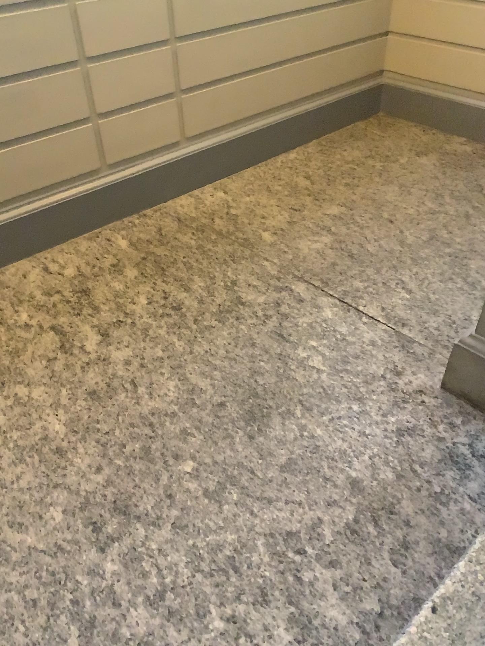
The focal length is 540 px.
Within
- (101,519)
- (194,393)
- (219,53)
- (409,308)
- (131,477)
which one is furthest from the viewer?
(219,53)

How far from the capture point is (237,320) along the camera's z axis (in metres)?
2.65

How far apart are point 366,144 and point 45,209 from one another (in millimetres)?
2602

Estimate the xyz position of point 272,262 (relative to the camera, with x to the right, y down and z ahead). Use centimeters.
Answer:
(18, -30, 305)

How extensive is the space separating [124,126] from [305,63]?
162 centimetres

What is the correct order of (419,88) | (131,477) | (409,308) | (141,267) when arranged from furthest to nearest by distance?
(419,88)
(141,267)
(409,308)
(131,477)

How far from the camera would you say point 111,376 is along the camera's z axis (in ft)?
7.77

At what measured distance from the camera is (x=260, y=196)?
12.0 ft

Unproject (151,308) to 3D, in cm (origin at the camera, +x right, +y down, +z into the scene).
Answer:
(-46, -4, 274)

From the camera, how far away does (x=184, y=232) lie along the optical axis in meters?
3.32

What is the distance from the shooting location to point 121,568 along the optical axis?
1697 millimetres

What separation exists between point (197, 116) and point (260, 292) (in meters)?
1.48

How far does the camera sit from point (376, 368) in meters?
2.36

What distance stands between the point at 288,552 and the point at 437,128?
3.89 meters

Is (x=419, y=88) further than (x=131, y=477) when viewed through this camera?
Yes

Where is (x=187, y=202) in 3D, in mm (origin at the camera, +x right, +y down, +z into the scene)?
(-369, -773, 3629)

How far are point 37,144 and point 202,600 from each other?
242cm

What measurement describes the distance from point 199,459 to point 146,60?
2.36m

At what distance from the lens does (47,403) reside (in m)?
2.25

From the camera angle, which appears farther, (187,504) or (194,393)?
(194,393)

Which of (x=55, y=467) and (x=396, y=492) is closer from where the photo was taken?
(x=396, y=492)

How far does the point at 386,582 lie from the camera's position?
164cm

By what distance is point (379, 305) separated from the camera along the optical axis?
8.88 feet
